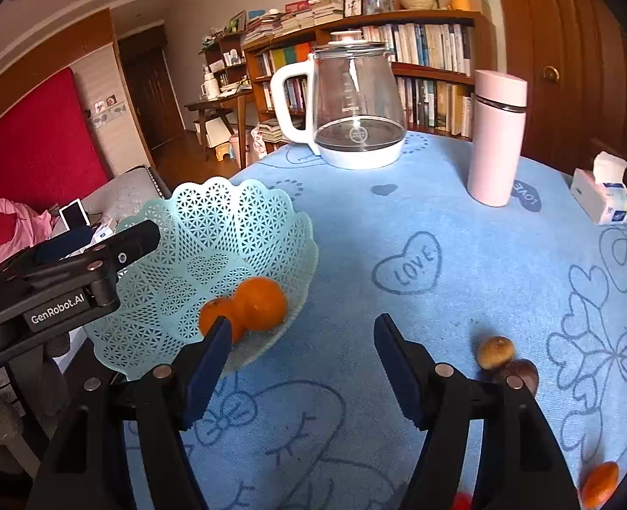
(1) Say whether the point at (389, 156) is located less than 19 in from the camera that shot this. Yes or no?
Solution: yes
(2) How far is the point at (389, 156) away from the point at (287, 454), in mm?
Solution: approximately 370 mm
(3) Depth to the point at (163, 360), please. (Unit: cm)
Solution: approximately 16.9 cm
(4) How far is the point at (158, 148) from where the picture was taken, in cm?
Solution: approximately 415.1 cm
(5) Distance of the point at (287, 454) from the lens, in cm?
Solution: approximately 12.6 cm
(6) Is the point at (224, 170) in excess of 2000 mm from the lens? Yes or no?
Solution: yes
